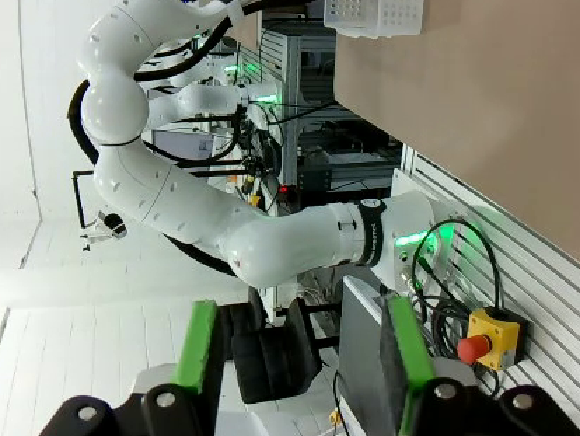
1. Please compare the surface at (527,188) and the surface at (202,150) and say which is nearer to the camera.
The surface at (527,188).
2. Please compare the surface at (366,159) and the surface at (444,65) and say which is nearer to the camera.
The surface at (444,65).
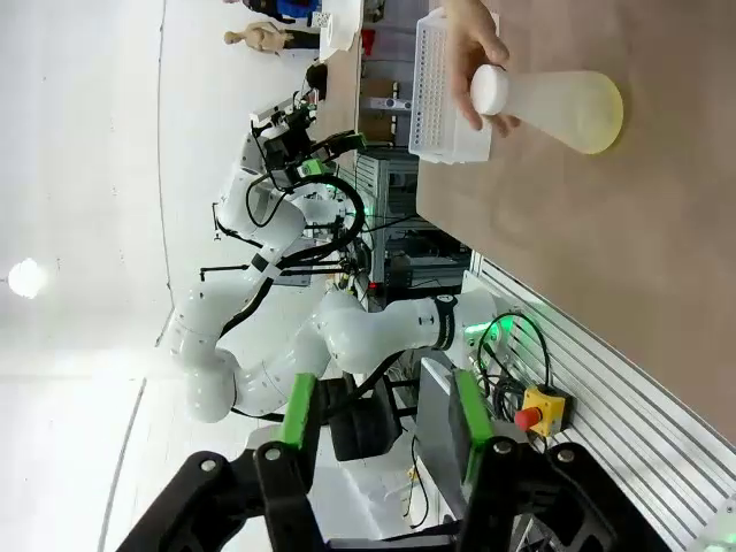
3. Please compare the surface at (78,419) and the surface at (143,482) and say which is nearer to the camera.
The surface at (143,482).
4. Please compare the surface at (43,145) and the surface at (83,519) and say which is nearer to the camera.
The surface at (83,519).
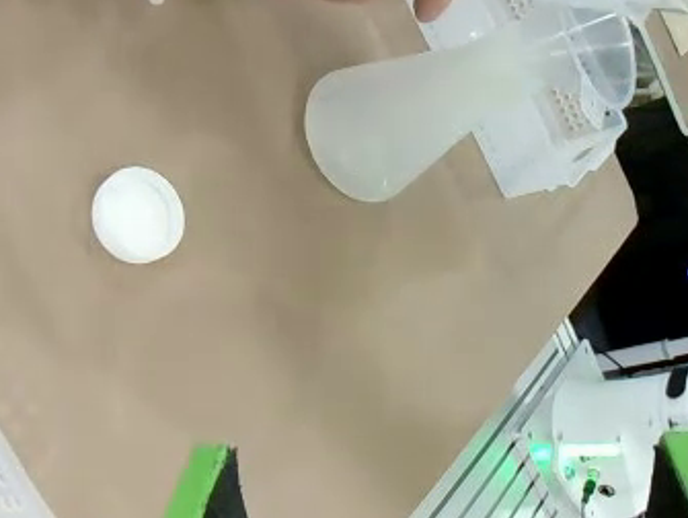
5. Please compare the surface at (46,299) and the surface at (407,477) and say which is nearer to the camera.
The surface at (46,299).
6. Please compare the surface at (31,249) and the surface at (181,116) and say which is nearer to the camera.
The surface at (31,249).
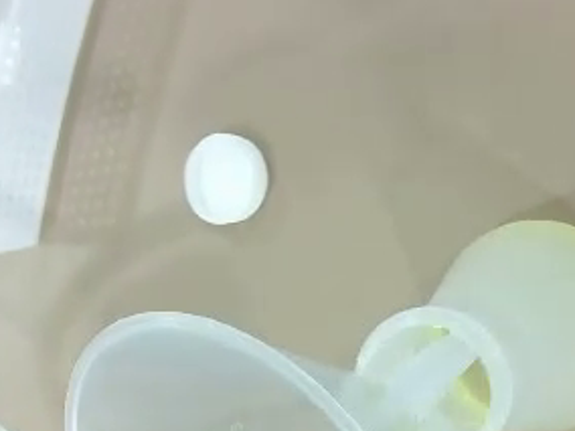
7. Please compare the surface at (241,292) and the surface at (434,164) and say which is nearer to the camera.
The surface at (434,164).
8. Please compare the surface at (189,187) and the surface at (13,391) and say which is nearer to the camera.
The surface at (189,187).
